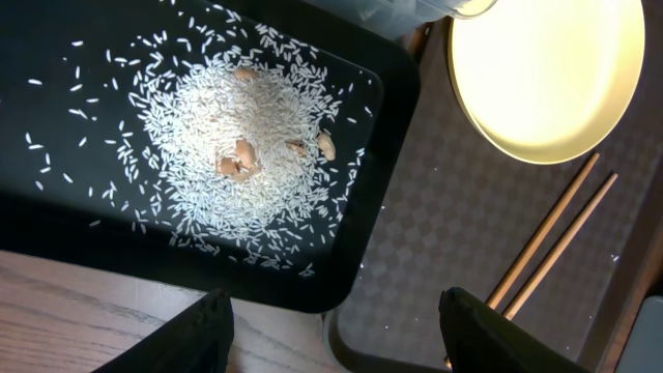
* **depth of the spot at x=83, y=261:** 191 millimetres
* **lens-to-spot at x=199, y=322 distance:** 80 millimetres
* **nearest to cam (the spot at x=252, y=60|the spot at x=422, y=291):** the spot at x=252, y=60
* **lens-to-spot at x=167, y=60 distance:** 220 millimetres
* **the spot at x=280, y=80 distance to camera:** 238 millimetres
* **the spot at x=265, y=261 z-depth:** 256 millimetres
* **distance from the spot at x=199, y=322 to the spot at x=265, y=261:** 178 millimetres
